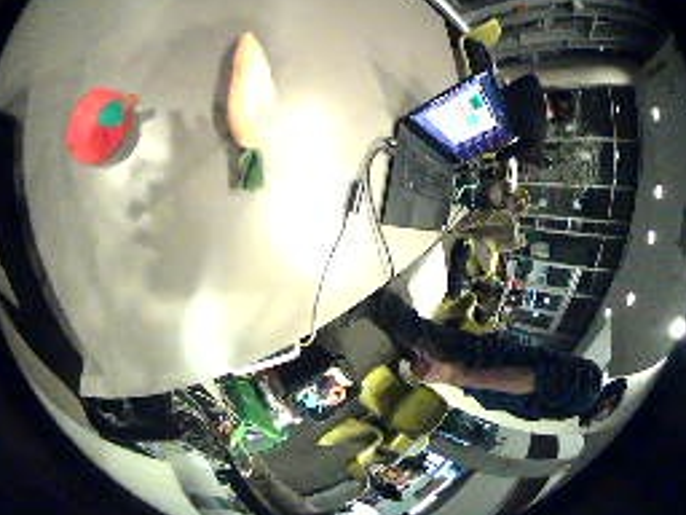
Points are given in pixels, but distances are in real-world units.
Based on this photo, what's the distance between the spot at pixel (266,68) and the spot at pixel (306,9)?
=> About 8.3 in, straight-line.
Based on this photo, what's the distance between the spot at pixel (497,52) and the spot at pixel (454,170)?
=> About 168.7 in, straight-line.
Based on this photo, what's the distance between the spot at pixel (178,151) and the spot at pixel (293,333)?
=> About 14.0 in, straight-line.
Depth comparison between the spot at pixel (454,170) and the spot at pixel (306,9): which is farther?
=> The spot at pixel (454,170) is farther.
The spot at pixel (266,68) or the spot at pixel (293,333), farther from camera?
=> The spot at pixel (293,333), by depth.
How far into the scene is the spot at pixel (309,28), counting from the camera?
=> The camera is 7.6 in from the spot at pixel (309,28).
